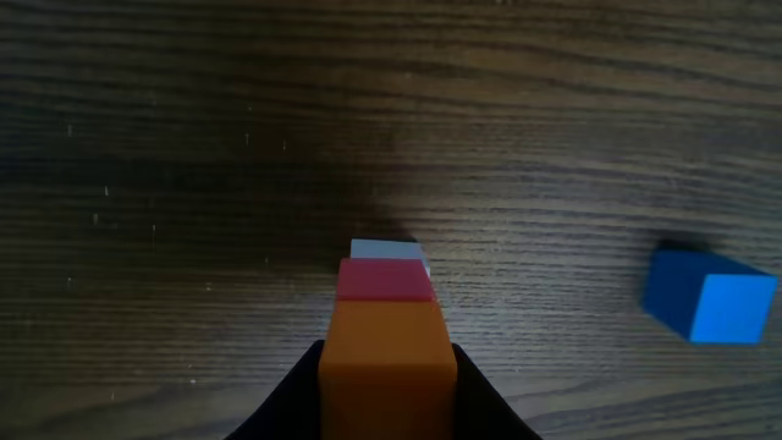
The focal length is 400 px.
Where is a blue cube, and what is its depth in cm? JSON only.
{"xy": [710, 295], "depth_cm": 13.4}
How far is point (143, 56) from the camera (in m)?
0.132
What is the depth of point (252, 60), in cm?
13.4
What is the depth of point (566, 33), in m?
0.137
